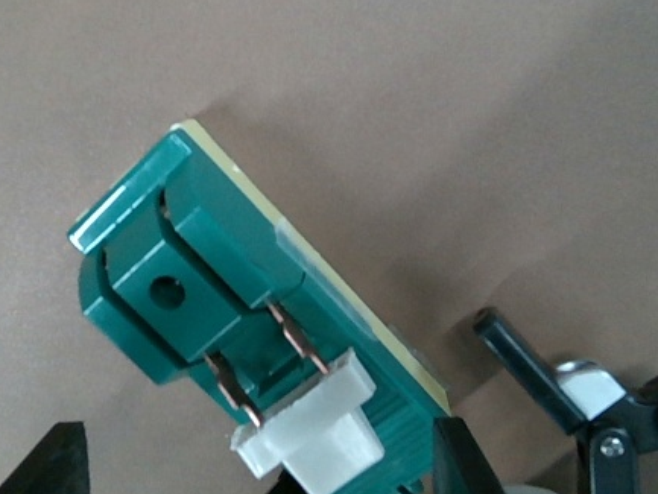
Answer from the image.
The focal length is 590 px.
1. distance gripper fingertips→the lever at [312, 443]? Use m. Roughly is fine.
The fingertips are 0.02m from the lever at [312, 443].
